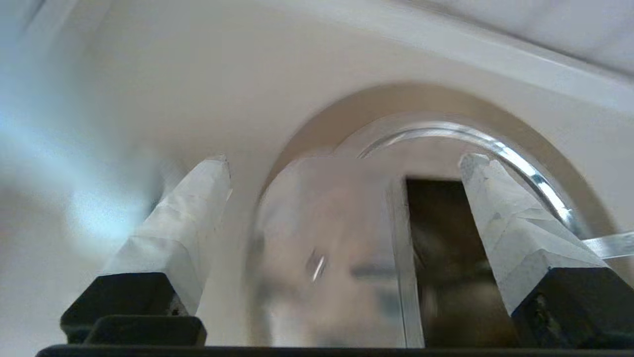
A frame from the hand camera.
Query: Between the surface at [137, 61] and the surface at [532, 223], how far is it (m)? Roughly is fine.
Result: 0.27 m
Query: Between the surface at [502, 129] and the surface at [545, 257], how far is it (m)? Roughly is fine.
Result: 0.25 m
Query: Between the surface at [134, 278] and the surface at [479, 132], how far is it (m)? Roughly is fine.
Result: 0.29 m
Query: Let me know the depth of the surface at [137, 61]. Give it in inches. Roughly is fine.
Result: 9 in
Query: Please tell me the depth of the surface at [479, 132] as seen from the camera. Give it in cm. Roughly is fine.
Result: 29 cm
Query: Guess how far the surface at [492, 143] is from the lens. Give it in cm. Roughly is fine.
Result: 29 cm
